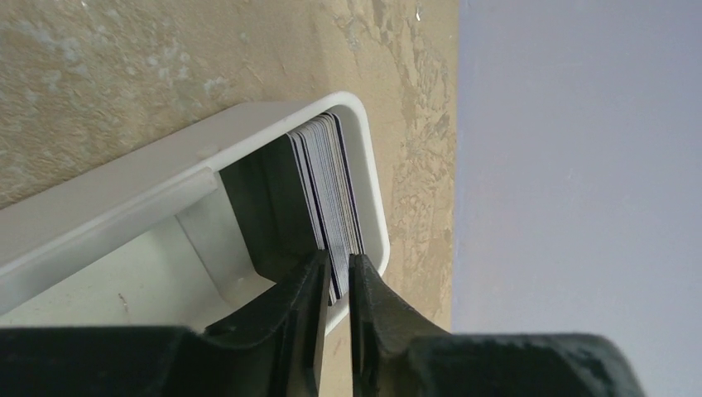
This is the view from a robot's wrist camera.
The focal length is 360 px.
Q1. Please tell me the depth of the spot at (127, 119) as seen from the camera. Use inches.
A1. Estimated at 5.3 in.

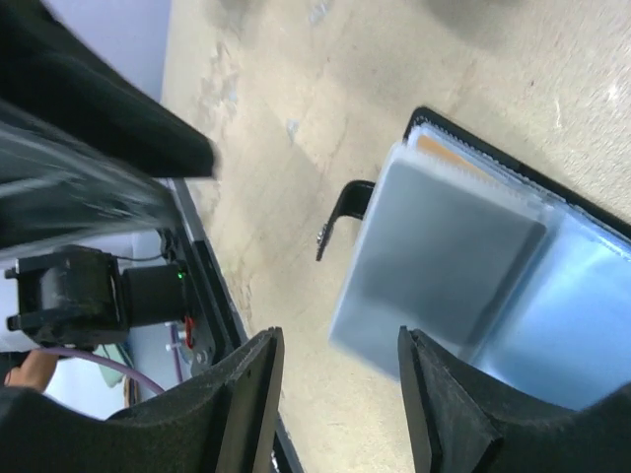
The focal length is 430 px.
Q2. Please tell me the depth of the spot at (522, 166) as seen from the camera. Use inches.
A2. Estimated at 5.5 in.

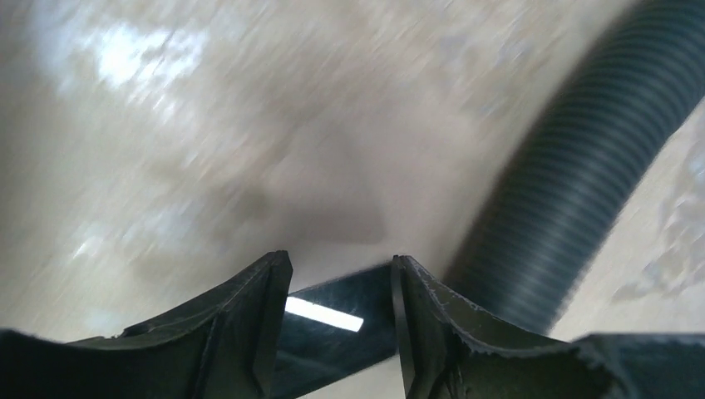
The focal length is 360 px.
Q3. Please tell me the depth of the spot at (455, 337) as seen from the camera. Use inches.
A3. Estimated at 2.7 in.

